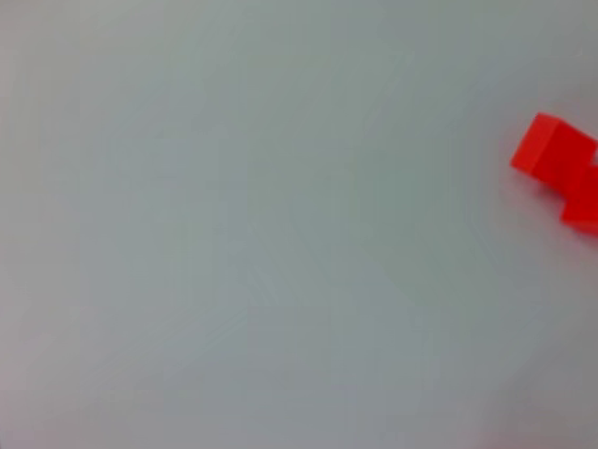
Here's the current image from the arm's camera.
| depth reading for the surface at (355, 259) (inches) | 8.6 |
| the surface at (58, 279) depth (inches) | 9.3 |
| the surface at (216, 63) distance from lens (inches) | 9.4 |
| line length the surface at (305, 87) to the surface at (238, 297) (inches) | 2.5 |
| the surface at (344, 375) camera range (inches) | 8.4 |
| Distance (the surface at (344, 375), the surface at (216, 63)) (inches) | 3.9 |
